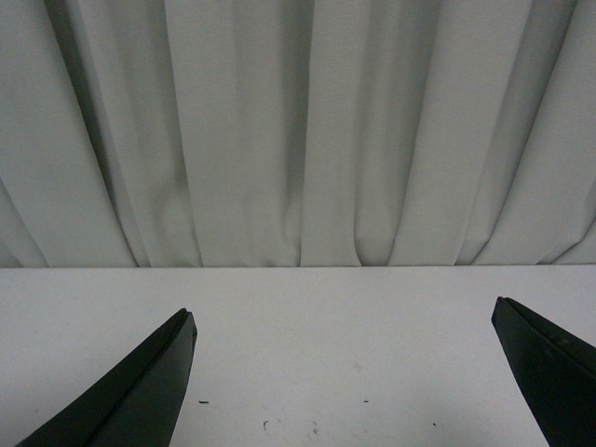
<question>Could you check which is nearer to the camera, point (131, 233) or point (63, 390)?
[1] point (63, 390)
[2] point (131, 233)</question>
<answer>1</answer>
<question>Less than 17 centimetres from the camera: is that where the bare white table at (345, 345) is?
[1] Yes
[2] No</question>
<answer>2</answer>
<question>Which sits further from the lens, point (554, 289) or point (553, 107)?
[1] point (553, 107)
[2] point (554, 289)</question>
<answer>2</answer>
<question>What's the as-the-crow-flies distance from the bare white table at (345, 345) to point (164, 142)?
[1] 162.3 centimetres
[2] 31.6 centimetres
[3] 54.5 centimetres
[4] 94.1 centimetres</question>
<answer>2</answer>
